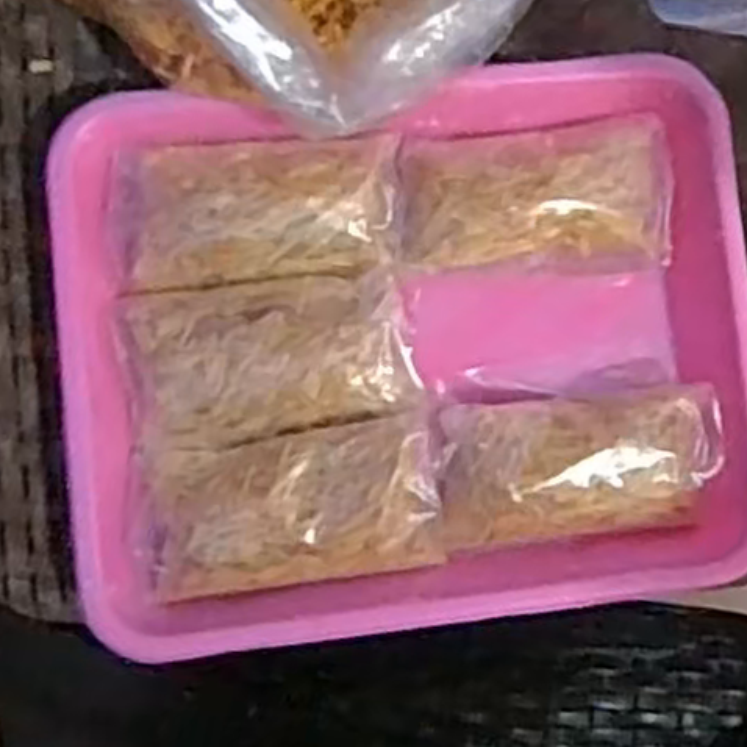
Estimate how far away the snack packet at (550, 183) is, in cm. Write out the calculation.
Edge pixels: (401, 196), (670, 190)
Real span ≈ 9.2 cm
Span in pixels = √((670 − 401)² + (196 − 190)²) = 269 px
Focal length ≈ 1140 px
Depth = focal length × real span / span in pixels = 1140 × 9.2 / 269 = 39.0 cm
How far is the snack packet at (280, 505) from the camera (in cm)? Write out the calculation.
Edge pixels: (157, 525), (438, 486)
Real span ≈ 9.3 cm
Span in pixels = √((438 − 157)² + (525 − 486)²) = 284 px
Depth = focal length × real span / span in pixels = 1140 × 9.3 / 284 = 37.3 cm
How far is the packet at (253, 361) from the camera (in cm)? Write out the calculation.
Edge pixels: (137, 383), (401, 322)
Real span ≈ 9.0 cm
Span in pixels = √((401 − 137)² + (383 − 322)²) = 271 px
Depth = focal length × real span / span in pixels = 1140 × 9.0 / 271 = 37.9 cm
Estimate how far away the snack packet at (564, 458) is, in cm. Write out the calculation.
Edge pixels: (441, 480), (723, 454)
Real span ≈ 9.5 cm
Span in pixels = √((723 − 441)² + (480 − 454)²) = 283 px
Depth = focal length × real span / span in pixels = 1140 × 9.5 / 283 = 38.3 cm
